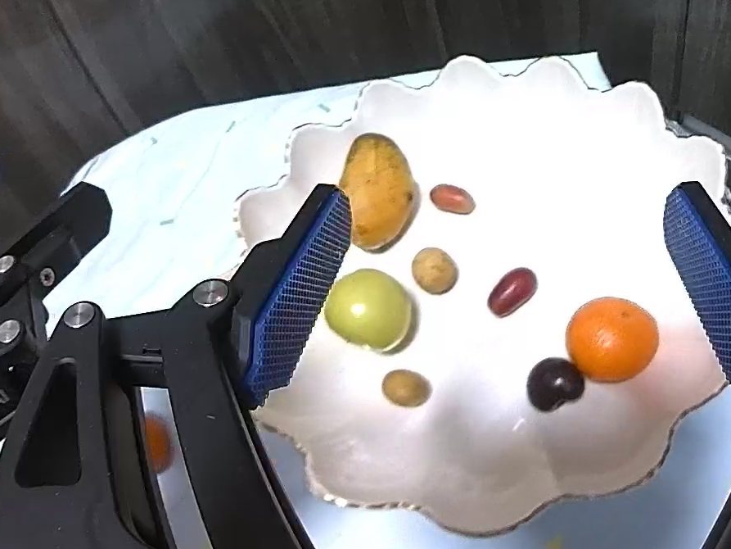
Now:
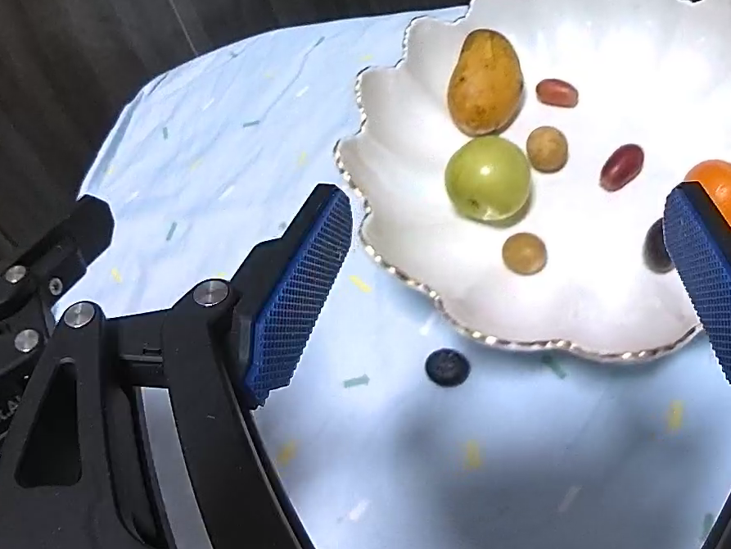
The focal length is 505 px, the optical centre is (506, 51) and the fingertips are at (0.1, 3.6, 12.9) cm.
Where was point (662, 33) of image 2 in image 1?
[567, 128]
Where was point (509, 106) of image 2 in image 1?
[395, 222]
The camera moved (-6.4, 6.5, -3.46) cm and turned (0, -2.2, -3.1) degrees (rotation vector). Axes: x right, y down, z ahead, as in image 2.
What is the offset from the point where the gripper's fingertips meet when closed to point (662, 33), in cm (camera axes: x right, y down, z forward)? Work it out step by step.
Same point in image 1: (567, 128)
Lens distortion: small
Corrected for the turn = (567, 128) rotated by (0, 2.2, 3.1) degrees = (582, 132)
Disparity in y = 132 - 33 = 99 px
Pixels from centre = 132 - 51 = 81 px
Depth = (focal length * move down - pixels from centre * move ahead) / disparity = (505 * 6.5 - 81 * (-3.46)) / 99 = (3282.5 - (-280.26)) / 99 = 3562.76 / 99 = 36.0 cm
Right of the camera: about 11.5 cm
Down from the camera: about -1.4 cm
From the fingertips = (right, down, depth) - fingertips = (11.5, -1.4, 36.0) - (0.1, 3.6, 12.9) = (11.4, -5.0, 23.1) cm
Between the fingers? no
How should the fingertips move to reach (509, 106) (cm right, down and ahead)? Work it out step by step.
Same point in image 1: (395, 222)
Lens distortion: too large to triangulate
Depth by eye: about 33.2 cm
Right of the camera = (x - centre x) * depth / focal length = (509 - 506) * 33.2 / 505 = 0.2 cm
Down from the camera = (y - centre y) * depth / focal length = (106 - 51) * 33.2 / 505 = 3.6 cm
From the fingertips = (right, down, depth) - fingertips = (0.2, 3.6, 33.2) - (0.1, 3.6, 12.9) = (0.1, 0.0, 20.3) cm
Between the fingers? no
